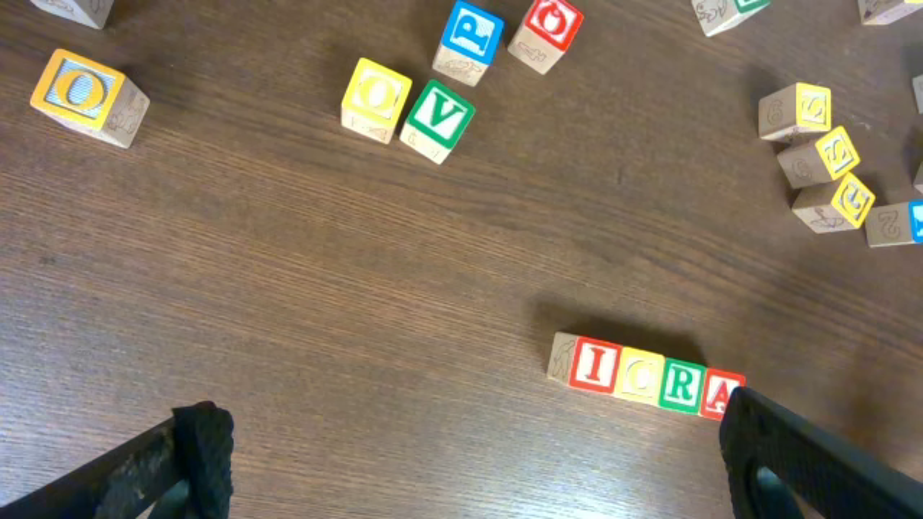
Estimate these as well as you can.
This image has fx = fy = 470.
<question>gripper axis vs the small cube at (466, 52): inside 30 mm?
A) No
B) Yes</question>
<answer>A</answer>
<question>How far left/right must the TCP travel to sit in line with the block at (84, 94)?
A) 175 mm to the right
B) 175 mm to the left</question>
<answer>B</answer>
<question>Report the distance the small cube at (466, 52) lies ahead of the fingertips along the gripper's heading.
A) 445 mm
B) 1867 mm
C) 911 mm
D) 217 mm</question>
<answer>D</answer>
<question>From the fingertips, how far forward (along the gripper axis) is the block at (84, 94)?
A) 322 mm
B) 156 mm</question>
<answer>B</answer>
